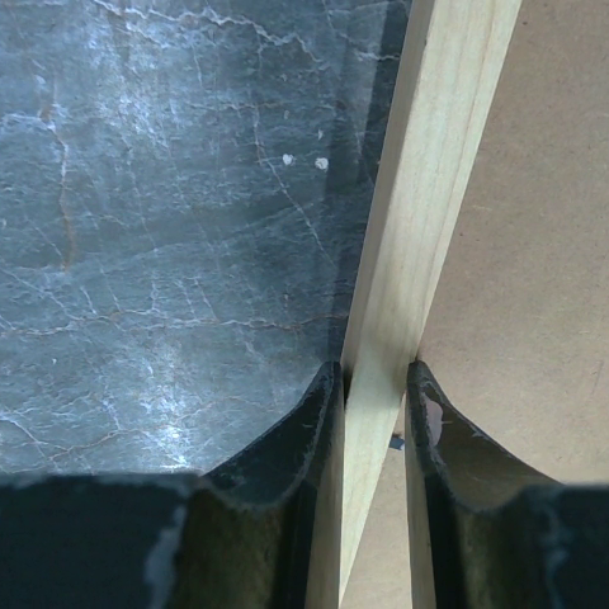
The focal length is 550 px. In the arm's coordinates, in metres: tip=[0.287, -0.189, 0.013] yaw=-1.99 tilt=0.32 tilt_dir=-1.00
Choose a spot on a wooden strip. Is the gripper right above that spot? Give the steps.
Wooden strip: pixel (458, 37)
Where the gripper would land: (376, 374)
Offset right in the picture ≈ 0.015 m
Offset up in the picture ≈ 0.084 m
Picture right, in the arm's axes = (cos(yaw), sin(yaw)) = (cos(-1.99), sin(-1.99)) = (-0.407, -0.913)
Picture up, in the arm's axes = (-sin(yaw), cos(yaw)) = (0.913, -0.407)
Move = offset right × picture right + offset up × picture up = 0.015 × (-0.407, -0.913) + 0.084 × (0.913, -0.407) = (0.071, -0.048) m
New position = tip + move = (0.287, -0.189) + (0.071, -0.048) = (0.358, -0.237) m
Length of the move = √(0.071² + (-0.048)²) = 0.086 m
Lined up (within 0.02 m)? 0.086 ≥ 0.02, so no
